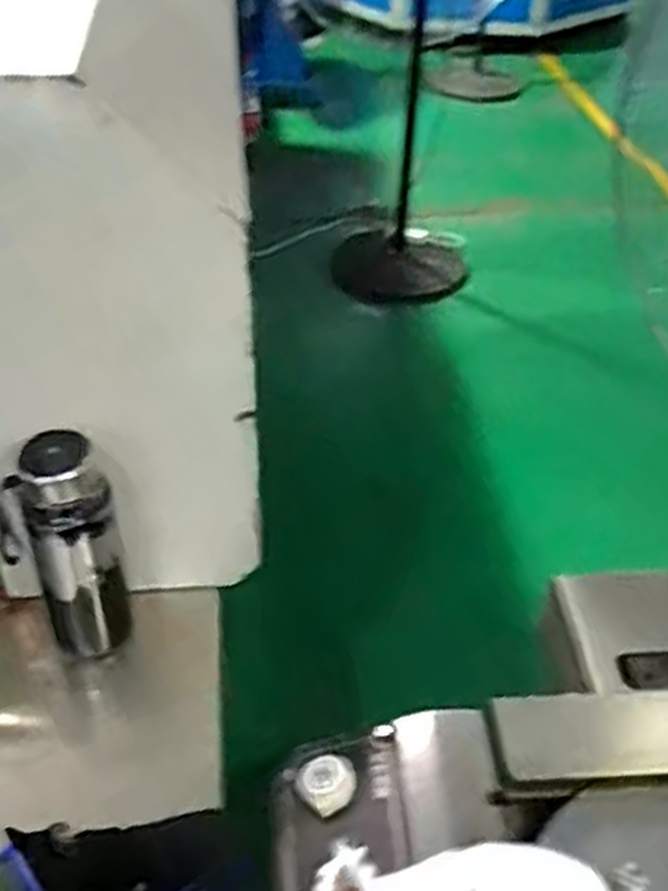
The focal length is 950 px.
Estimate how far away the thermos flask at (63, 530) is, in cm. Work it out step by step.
Endpoints: (44, 430), (85, 659)
True span ≈ 22.4 cm
Span in pixels = √((85 − 44)² + (659 − 430)²) = 233 px
Distance = focal length × true span / span in pixels = 950 × 22.4 / 233 = 91.3 cm
